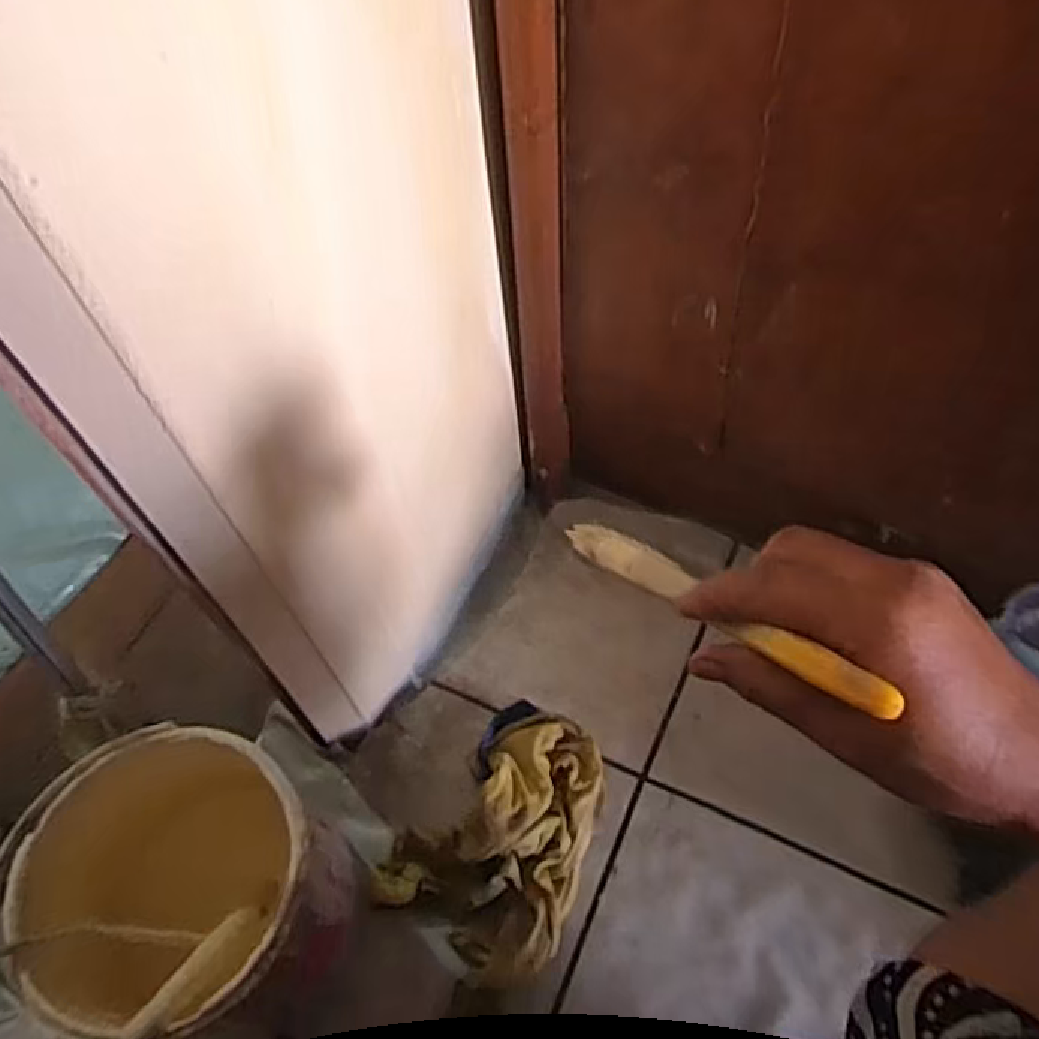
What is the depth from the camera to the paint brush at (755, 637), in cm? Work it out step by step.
Opposite edges: (571, 526), (905, 712)
Physical span across the view ≈ 15.1 cm
Apparent span = √((905 - 571)² + (712 - 526)²) = 382 px
Focal length ≈ 880 px
Distance = focal length · physical span / apparent span = 880 · 15.1 / 382 = 34.8 cm
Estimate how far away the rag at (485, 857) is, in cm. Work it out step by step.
Opposite edges: (599, 748), (447, 936)
Physical span across the view ≈ 18.7 cm
Apparent span = √((599 - 447)² + (936 - 748)²) = 242 px
Distance = focal length · physical span / apparent span = 880 · 18.7 / 242 = 68.0 cm
